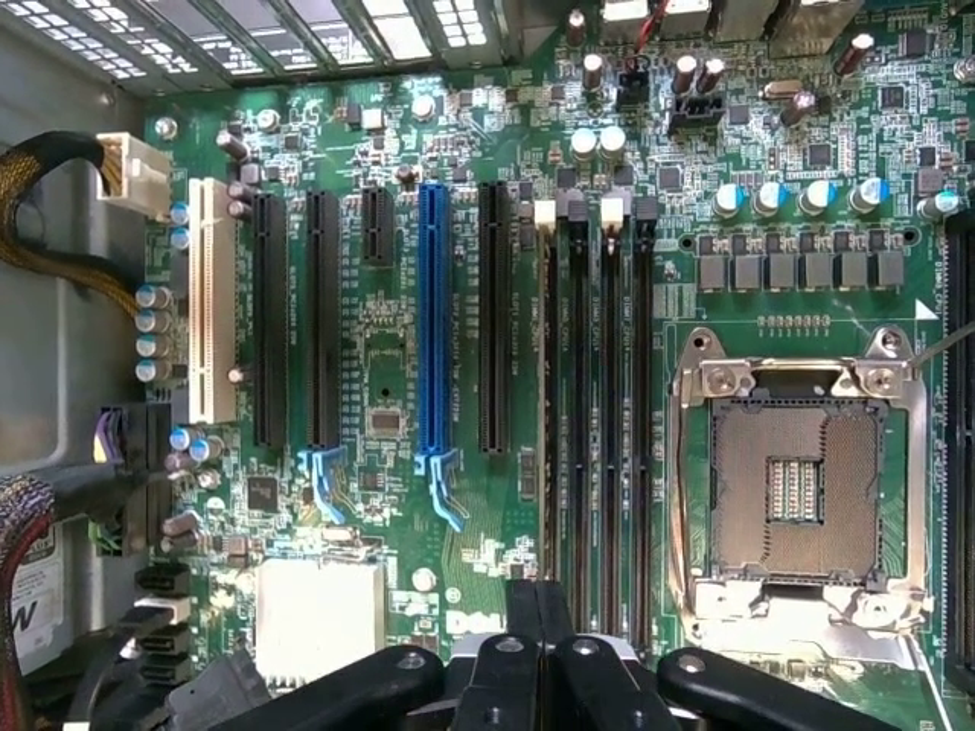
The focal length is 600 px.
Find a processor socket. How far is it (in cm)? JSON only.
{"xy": [800, 488], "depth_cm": 19.0}
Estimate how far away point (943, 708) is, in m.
0.166
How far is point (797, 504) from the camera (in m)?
0.190
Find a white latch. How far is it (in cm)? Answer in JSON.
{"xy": [547, 213], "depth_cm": 18.5}
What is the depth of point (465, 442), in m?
0.208
